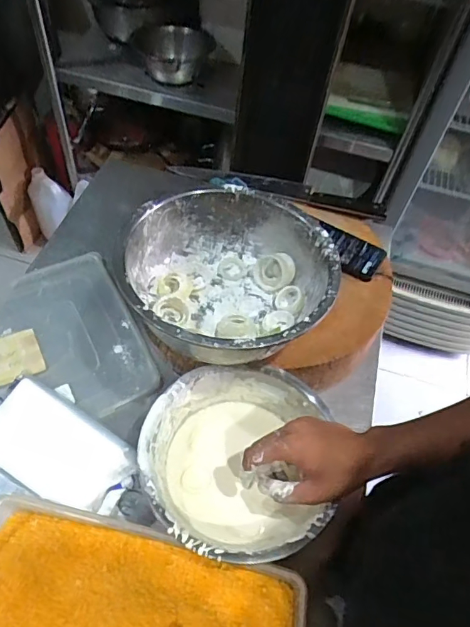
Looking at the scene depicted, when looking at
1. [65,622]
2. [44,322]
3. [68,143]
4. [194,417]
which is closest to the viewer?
[65,622]

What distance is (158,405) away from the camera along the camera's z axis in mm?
567

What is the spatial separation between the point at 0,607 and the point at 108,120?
143.6 cm

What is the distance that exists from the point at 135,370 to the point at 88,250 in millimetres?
241

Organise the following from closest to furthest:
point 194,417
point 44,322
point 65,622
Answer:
point 65,622 → point 194,417 → point 44,322

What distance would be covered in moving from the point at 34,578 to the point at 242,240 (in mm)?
512

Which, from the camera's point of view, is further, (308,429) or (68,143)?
(68,143)

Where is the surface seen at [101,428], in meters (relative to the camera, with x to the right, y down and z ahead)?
(-0.181, 0.155, 0.620)

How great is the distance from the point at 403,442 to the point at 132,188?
648mm

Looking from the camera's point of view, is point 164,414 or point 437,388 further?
point 437,388

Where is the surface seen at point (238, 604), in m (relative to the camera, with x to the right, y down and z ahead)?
(0.003, 0.307, 0.485)

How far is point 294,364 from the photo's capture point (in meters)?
0.626

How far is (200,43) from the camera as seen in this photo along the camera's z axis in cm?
129.2

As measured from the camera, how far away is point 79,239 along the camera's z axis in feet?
2.664

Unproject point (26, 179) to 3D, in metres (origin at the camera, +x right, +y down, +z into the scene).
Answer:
(-0.715, -0.458, 1.585)

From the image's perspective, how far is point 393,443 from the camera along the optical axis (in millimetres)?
504

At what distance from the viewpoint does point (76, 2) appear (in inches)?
50.67

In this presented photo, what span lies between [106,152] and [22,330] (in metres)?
1.148

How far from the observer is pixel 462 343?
1796 millimetres

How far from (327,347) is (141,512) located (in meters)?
0.329

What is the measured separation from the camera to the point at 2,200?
159.3 centimetres

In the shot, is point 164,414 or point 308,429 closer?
point 308,429

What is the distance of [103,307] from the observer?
29.03 inches
